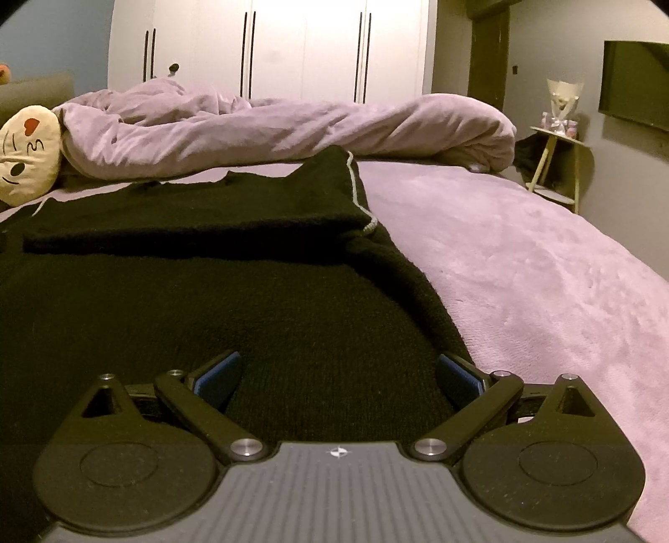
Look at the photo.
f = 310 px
**Question:** Is the surface at (321, 176) more in the foreground than the surface at (300, 133)?
A) Yes B) No
**Answer:** A)

**Question:** depth of the surface at (438, 188)
A) 5.5 inches B) 8.1 inches C) 17.7 inches D) 12.0 inches
**Answer:** C)

**Question:** Give me the depth of the surface at (307, 171).
A) 12.2 inches B) 20.1 inches
**Answer:** A)

